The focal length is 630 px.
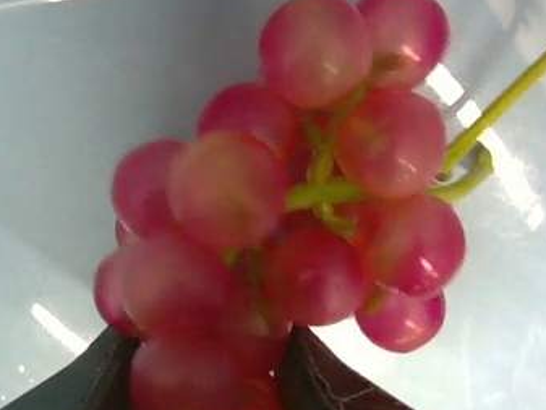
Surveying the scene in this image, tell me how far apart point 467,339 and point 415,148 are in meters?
0.069

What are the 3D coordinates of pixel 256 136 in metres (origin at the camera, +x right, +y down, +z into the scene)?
(-0.003, -0.011, 0.108)

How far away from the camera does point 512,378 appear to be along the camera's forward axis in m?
0.159

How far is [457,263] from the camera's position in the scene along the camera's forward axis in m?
0.116

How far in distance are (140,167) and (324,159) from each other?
0.108ft

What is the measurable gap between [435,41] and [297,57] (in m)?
0.027

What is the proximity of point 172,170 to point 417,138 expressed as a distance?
0.132 ft

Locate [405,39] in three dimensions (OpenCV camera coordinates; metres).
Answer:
(0.023, -0.028, 0.113)

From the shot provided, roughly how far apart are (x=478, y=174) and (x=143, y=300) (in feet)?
0.253

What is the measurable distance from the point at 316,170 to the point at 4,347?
9.9 centimetres

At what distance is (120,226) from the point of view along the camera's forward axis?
0.128 metres

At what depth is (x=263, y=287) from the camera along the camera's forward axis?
0.111m

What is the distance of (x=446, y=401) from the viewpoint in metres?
0.162

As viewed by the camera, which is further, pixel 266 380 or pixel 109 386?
pixel 266 380

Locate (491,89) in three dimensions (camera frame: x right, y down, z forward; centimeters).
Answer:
(4.4, -2.3, 13.4)

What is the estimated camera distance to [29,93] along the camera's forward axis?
0.440 ft

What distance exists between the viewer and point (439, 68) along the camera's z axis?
133mm

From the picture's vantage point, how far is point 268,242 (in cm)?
11.1

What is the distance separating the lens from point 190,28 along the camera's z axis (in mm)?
130

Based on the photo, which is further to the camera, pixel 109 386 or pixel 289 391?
pixel 289 391
